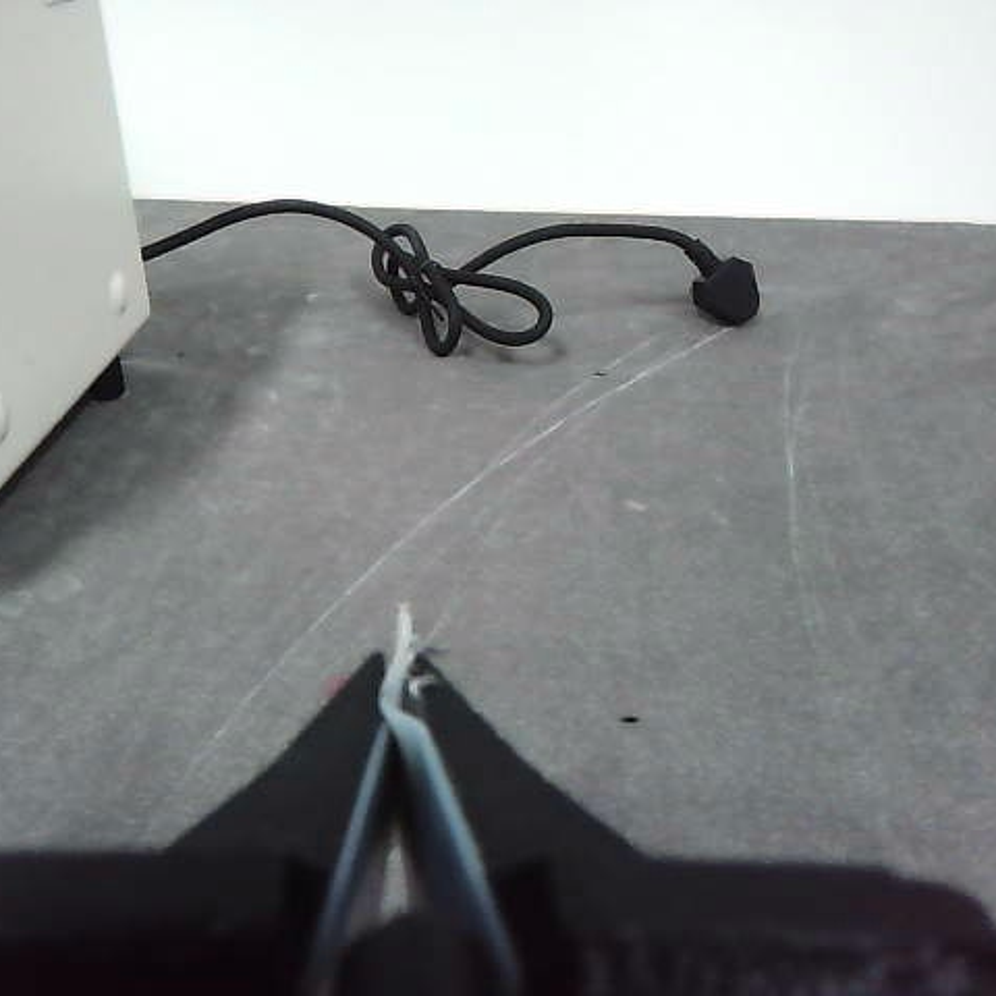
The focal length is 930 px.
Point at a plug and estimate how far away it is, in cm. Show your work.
Pixel: (725, 287)
Opposite edges: (713, 272), (751, 319)
Apparent span = √((751 − 713)² + (319 − 272)²) = 60 px
Physical span ≈ 3.4 cm
Depth = focal length × physical span / apparent span = 930 × 3.4 / 60 = 52.7 cm
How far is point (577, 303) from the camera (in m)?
0.56
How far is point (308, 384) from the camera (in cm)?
47.6
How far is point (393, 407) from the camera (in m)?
0.46
